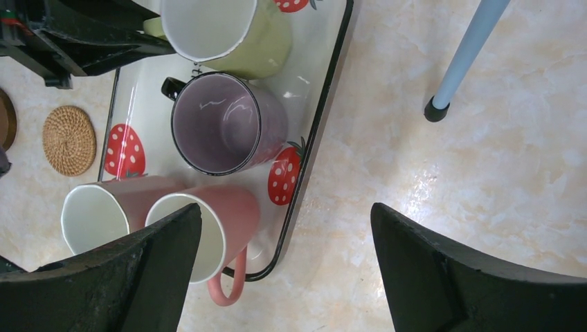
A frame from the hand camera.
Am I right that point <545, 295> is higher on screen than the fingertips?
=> No
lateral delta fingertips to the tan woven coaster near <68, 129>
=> Left 12.4 inches
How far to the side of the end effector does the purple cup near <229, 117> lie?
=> Left 2.7 inches
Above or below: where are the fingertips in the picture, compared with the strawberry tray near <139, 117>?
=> Below
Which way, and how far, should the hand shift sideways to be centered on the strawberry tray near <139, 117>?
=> Left 7.6 inches
